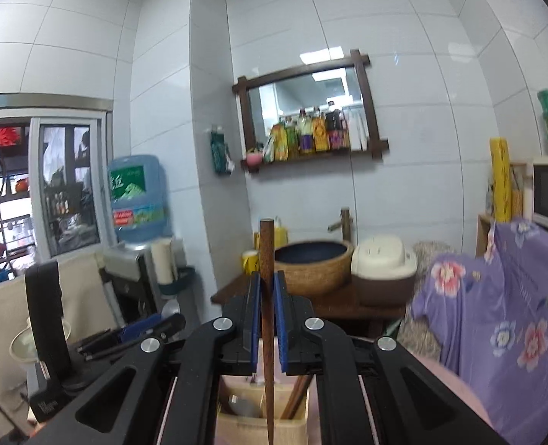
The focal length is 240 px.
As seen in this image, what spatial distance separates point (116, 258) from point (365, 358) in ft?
3.503

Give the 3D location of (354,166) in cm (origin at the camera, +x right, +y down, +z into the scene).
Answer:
(39.6, -27.3, 107.9)

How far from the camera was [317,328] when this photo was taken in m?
0.074

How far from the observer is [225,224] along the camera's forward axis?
1.125m

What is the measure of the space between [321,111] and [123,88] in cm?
113.6

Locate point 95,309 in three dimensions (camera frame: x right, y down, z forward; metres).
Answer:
(-0.863, 0.429, 0.843)

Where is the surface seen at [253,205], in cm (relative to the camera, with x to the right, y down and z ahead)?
(-11.5, -9.6, 132.5)

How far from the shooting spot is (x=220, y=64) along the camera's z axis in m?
1.093

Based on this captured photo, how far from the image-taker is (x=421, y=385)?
0.044m

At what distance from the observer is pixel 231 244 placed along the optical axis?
3.785 feet

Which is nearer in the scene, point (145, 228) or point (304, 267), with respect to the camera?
point (304, 267)

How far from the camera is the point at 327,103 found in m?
1.004

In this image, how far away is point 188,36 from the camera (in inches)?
32.96

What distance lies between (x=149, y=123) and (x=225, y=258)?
799 mm

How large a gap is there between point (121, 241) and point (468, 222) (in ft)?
5.923

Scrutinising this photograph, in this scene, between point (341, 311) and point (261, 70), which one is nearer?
point (341, 311)

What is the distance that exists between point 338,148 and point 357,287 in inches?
23.57

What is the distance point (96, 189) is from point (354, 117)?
131.5 centimetres

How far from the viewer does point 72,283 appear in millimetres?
753

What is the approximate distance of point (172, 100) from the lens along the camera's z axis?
930mm

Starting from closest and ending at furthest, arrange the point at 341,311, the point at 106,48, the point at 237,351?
the point at 237,351 < the point at 341,311 < the point at 106,48

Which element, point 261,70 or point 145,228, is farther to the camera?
point 261,70

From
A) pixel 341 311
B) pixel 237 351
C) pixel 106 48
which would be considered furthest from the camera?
pixel 106 48
